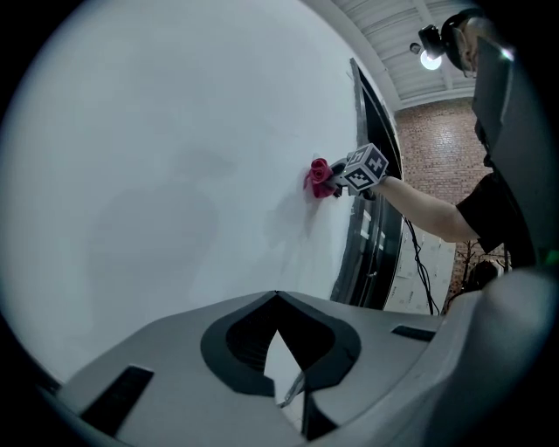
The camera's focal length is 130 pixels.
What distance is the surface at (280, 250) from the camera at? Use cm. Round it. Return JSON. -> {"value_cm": 33}
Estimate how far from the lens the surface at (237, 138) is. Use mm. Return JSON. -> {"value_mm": 256}
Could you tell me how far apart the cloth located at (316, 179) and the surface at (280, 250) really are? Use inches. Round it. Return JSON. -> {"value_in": 9}
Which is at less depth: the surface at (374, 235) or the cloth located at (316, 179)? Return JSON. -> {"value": "cloth located at (316, 179)"}
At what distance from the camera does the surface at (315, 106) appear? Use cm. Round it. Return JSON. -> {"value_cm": 40}
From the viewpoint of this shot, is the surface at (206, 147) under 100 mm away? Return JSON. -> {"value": false}
